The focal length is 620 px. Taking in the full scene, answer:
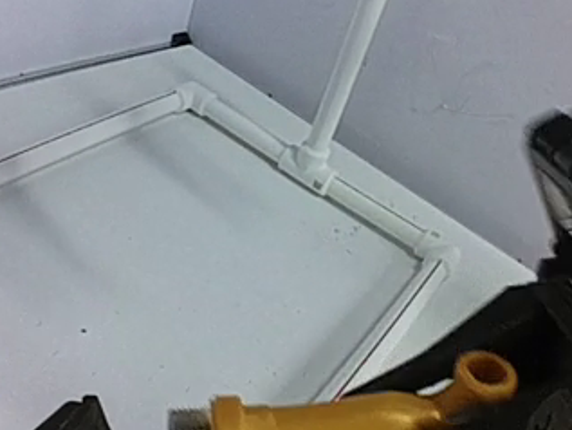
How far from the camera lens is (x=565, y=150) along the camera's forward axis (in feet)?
0.488

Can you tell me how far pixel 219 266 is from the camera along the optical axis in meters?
0.583

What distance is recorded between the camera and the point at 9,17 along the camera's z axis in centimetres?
69.1

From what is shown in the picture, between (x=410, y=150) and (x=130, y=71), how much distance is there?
1.295 ft

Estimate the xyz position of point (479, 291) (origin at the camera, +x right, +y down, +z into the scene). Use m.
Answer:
(0.212, 0.089, 0.659)

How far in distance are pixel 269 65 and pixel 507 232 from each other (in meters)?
0.415

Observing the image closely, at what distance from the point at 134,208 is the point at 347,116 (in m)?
0.355

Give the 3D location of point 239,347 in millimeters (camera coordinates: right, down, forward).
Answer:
(-40, 113, 516)

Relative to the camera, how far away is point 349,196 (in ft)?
2.301

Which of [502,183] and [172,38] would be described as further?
[172,38]

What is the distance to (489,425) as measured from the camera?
17.6 centimetres

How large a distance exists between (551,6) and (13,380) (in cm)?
65.1

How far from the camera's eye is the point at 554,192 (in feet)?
0.543

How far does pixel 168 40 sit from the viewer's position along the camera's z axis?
0.950 m

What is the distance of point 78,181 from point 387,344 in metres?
0.347

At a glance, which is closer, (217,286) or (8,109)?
(217,286)

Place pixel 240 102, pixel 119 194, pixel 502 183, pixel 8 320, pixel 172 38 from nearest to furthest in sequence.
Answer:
pixel 8 320
pixel 119 194
pixel 502 183
pixel 240 102
pixel 172 38

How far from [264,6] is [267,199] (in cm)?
33.5

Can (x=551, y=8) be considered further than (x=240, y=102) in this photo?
No

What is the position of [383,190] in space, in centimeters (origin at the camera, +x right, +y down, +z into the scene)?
(12.1, -3.0, 76.1)

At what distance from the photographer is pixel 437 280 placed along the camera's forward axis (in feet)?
2.129

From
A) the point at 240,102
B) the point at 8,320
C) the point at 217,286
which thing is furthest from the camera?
the point at 240,102

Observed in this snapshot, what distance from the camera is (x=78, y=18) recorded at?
30.69 inches
